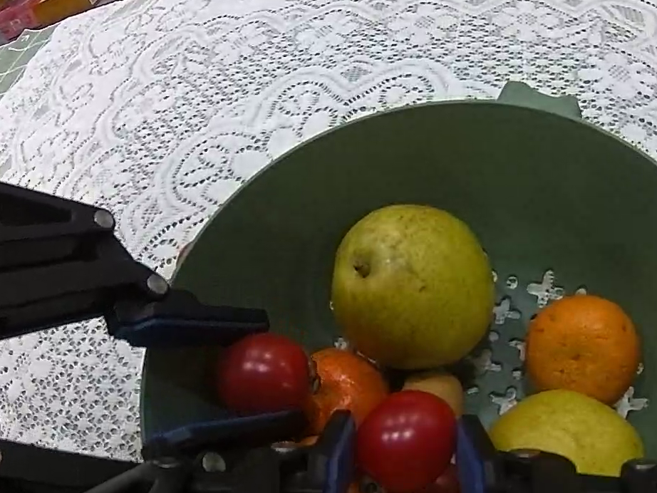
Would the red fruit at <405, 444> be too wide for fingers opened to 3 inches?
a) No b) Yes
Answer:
a)
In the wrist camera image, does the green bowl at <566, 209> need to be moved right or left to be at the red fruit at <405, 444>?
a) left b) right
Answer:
a)
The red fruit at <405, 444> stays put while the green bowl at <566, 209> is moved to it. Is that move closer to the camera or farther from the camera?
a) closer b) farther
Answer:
a)
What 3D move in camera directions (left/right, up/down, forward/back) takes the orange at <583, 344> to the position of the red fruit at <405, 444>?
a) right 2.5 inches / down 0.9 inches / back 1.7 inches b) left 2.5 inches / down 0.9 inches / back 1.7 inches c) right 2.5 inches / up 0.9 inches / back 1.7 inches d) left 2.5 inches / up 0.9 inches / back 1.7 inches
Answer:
b)
